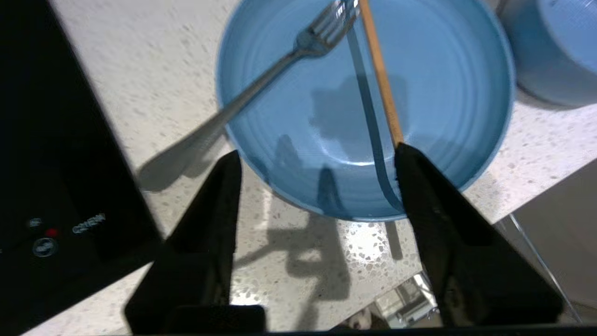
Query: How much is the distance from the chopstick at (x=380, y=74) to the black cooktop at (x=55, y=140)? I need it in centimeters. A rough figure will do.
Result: 25 centimeters
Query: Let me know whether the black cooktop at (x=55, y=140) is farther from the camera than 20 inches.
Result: No
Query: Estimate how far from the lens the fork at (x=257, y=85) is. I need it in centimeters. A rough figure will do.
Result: 21 centimeters
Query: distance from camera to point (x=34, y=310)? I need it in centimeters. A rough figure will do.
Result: 21 centimeters
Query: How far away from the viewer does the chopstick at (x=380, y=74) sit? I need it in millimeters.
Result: 202 millimeters
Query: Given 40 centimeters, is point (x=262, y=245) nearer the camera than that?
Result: Yes
